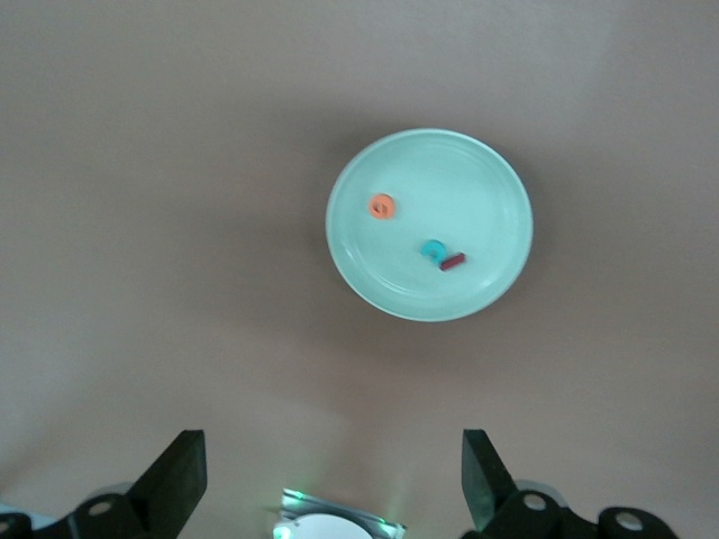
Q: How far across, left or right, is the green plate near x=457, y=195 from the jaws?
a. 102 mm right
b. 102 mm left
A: a
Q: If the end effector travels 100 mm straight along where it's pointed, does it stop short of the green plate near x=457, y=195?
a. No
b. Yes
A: b
